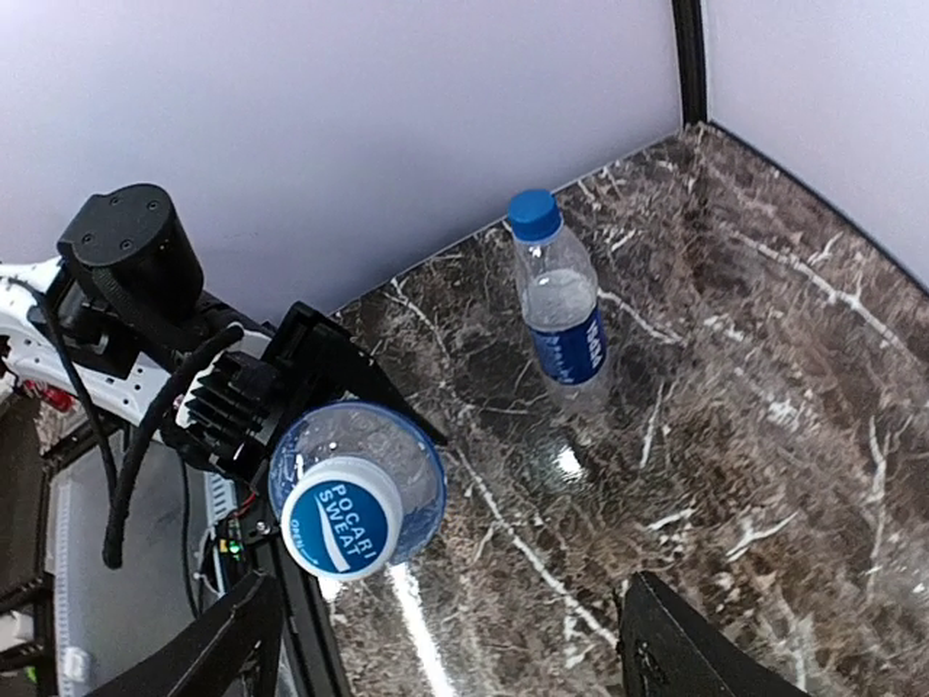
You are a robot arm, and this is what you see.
For the blue cap at (533, 217) versus the bottle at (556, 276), the bigger one in real life is the bottle.
the depth move for the white cap at (343, 511) to reach the blue cap at (533, 217), relative to the camera, is farther
Relative to the white cap at (343, 511), the blue cap at (533, 217) is on the right in the image.
Moving the white cap at (343, 511) over to the bottle requires a horizontal shift in the frame to the right.
Looking at the image, the white cap at (343, 511) is positioned relative to the bottle in this vertical direction: down.
